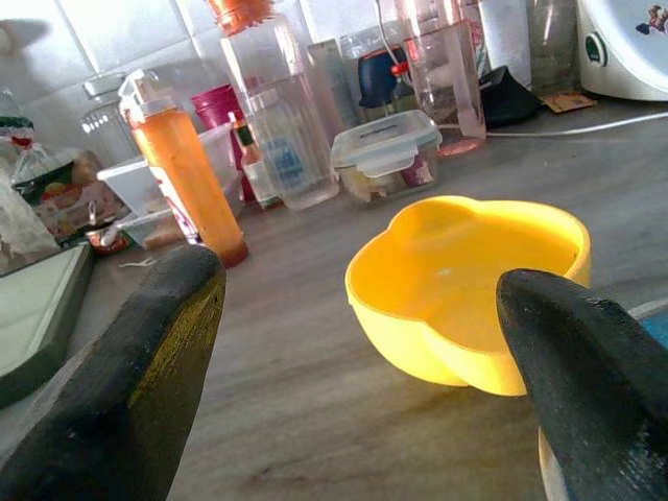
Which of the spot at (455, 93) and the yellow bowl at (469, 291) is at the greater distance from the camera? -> The spot at (455, 93)
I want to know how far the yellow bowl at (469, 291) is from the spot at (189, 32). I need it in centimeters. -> 63.7 cm
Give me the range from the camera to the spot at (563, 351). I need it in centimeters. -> 7.3 cm
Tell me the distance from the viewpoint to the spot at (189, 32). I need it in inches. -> 25.8 in
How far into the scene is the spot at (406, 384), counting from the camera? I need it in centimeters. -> 20.1 cm
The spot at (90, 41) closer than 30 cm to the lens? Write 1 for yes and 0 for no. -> 0
